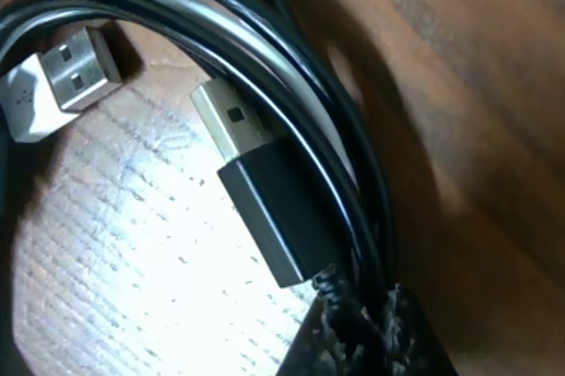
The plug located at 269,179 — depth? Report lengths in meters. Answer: 0.086 m.
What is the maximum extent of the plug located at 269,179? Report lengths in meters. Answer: 0.040 m.
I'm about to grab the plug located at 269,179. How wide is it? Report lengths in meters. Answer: 0.014 m.
